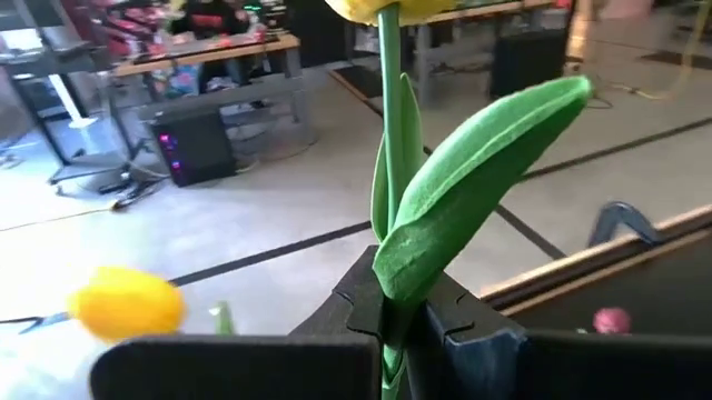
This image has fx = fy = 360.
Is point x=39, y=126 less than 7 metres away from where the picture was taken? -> Yes
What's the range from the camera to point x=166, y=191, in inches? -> About 106.0 inches
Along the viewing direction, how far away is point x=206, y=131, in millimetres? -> About 2602 millimetres
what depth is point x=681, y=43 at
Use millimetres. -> About 4538 millimetres
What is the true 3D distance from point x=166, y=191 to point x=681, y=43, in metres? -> About 6.158 metres
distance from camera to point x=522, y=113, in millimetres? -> About 67 millimetres
